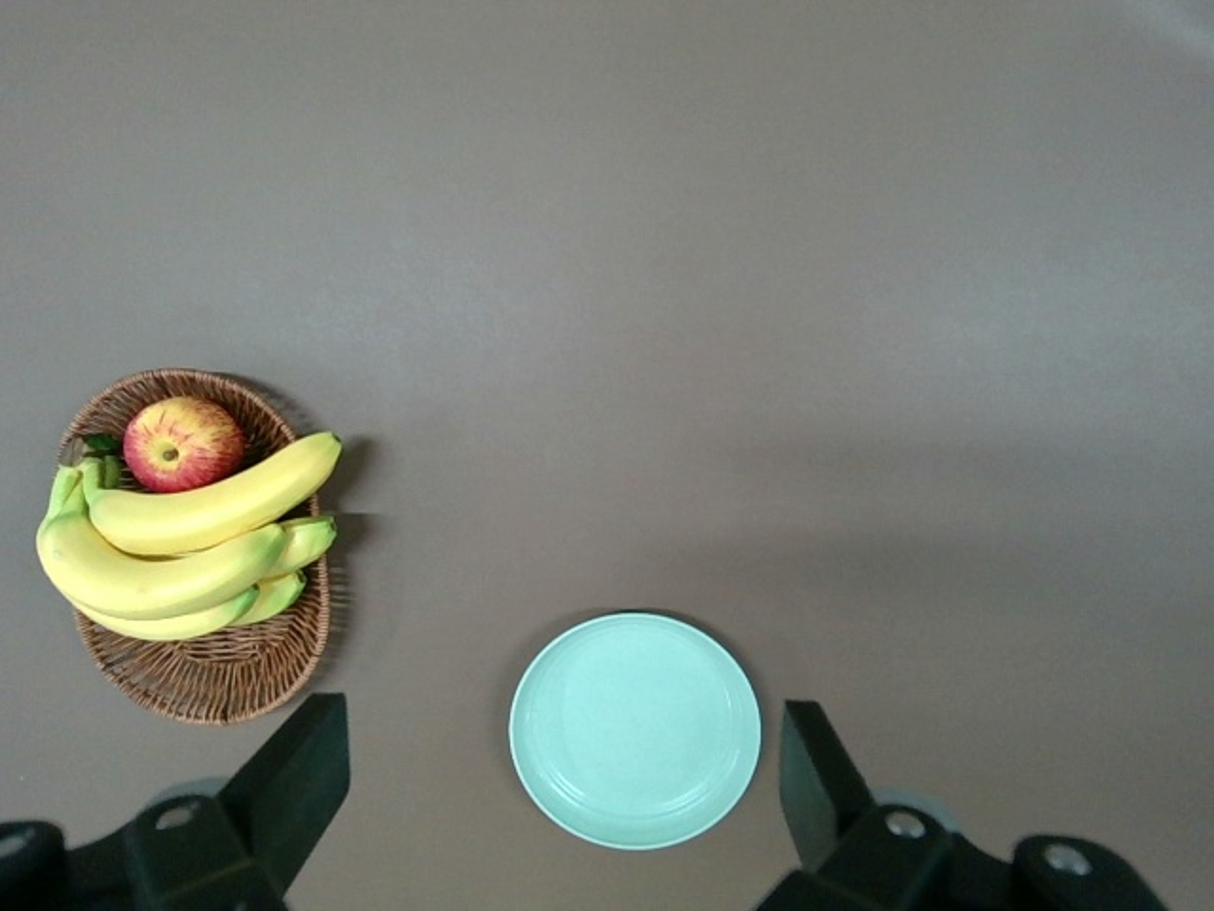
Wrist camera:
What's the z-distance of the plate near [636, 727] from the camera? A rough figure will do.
Depth: 60cm.
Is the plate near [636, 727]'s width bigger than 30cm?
nope
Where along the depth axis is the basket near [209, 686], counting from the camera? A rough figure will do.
Roughly 59cm from the viewpoint.
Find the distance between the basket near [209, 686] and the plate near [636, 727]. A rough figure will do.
~35cm
